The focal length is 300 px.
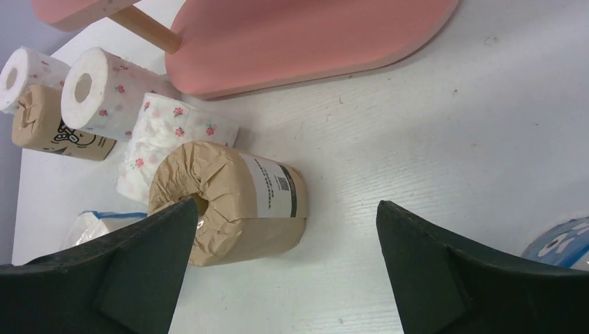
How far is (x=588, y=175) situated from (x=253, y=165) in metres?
0.256

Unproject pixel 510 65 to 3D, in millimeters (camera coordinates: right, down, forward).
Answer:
(188, -87, 257)

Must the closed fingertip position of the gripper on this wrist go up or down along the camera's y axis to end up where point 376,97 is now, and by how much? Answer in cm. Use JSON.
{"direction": "up", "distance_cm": 9.0}

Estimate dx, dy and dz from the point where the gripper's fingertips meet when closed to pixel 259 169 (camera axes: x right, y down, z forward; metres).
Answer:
(-0.026, -0.016, 0.116)

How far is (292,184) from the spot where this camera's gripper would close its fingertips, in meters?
0.154

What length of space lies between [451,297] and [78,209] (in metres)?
0.643

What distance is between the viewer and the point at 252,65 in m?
0.364

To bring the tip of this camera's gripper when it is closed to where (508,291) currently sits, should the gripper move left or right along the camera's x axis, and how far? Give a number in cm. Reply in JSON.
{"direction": "right", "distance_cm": 4.6}

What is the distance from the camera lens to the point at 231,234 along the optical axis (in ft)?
0.750

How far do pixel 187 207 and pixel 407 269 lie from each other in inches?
3.69

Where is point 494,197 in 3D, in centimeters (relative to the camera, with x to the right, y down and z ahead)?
(16.7, 2.6, 24.6)

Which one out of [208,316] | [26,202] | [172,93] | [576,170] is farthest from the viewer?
[26,202]

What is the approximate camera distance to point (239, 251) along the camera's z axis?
0.245 m

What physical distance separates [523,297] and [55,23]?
1.178 feet

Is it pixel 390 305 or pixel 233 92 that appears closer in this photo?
pixel 390 305

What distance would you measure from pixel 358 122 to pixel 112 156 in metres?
0.438

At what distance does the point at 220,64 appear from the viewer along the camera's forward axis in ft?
1.284

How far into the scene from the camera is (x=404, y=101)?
0.296 metres

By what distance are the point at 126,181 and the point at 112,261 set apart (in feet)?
0.880

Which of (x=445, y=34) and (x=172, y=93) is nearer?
(x=445, y=34)

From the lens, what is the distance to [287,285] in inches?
12.69

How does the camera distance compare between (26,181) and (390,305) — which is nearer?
(390,305)

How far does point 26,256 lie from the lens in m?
0.616

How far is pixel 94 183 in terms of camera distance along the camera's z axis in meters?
0.537

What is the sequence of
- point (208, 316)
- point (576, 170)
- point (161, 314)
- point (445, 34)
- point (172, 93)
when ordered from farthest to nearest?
point (172, 93)
point (208, 316)
point (445, 34)
point (576, 170)
point (161, 314)

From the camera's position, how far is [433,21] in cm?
26.7

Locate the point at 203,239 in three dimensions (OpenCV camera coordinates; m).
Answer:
(-0.070, 0.057, 0.236)
